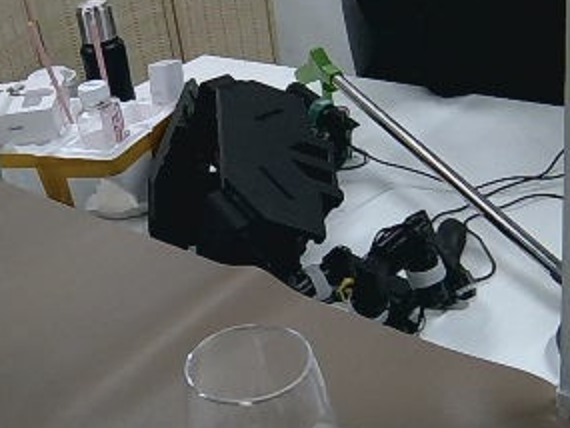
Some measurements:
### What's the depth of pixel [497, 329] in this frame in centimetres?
94.7

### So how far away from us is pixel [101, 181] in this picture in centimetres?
121.4

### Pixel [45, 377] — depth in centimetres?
79.0

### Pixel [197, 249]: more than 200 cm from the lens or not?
no

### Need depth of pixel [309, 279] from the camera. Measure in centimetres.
101.4

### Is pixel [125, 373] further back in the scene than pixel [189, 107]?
no

